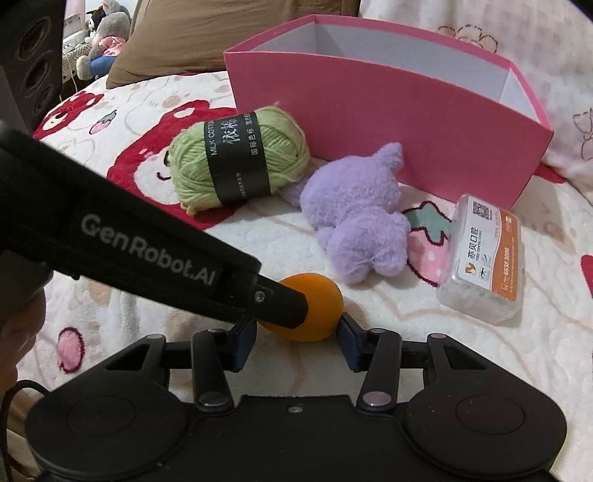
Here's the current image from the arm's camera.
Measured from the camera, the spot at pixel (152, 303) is 17.7 centimetres away.
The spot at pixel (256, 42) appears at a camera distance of 22.0 centimetres.
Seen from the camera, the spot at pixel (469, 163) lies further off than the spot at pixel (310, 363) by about 2.4 centimetres.
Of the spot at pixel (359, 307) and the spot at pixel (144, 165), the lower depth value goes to the spot at pixel (359, 307).
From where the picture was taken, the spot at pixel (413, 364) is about 8.4 centimetres away.
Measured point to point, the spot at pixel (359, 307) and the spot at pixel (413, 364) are 8.6 centimetres apart.
